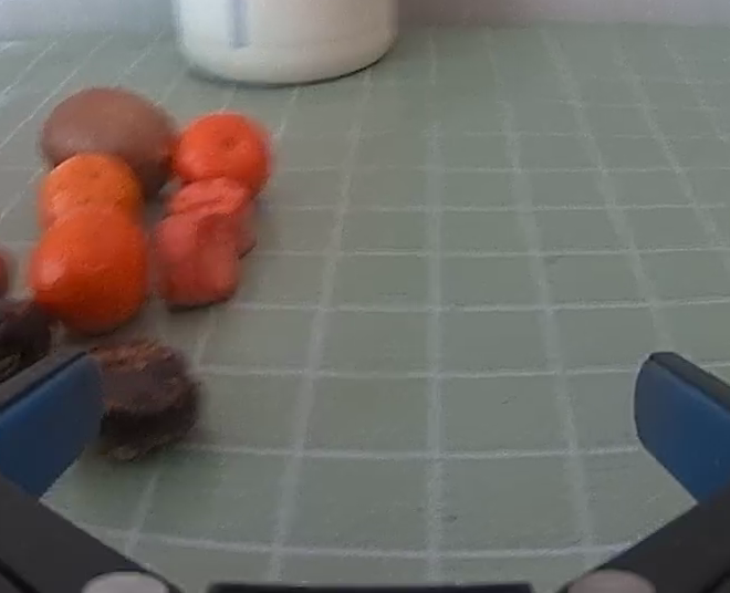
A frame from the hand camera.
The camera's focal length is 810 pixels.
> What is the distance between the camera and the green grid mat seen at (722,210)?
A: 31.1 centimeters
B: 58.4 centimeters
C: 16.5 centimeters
A: 31.1 centimeters
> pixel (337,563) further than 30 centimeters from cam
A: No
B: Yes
A: No
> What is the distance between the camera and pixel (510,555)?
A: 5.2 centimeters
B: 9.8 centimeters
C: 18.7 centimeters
C: 18.7 centimeters
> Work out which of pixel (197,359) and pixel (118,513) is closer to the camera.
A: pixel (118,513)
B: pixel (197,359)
A: pixel (118,513)
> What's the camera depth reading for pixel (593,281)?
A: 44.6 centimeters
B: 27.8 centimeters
B: 27.8 centimeters
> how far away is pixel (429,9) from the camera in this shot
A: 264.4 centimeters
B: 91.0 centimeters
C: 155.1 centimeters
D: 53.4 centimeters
D: 53.4 centimeters
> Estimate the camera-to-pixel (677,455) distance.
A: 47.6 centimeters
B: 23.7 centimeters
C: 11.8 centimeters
C: 11.8 centimeters
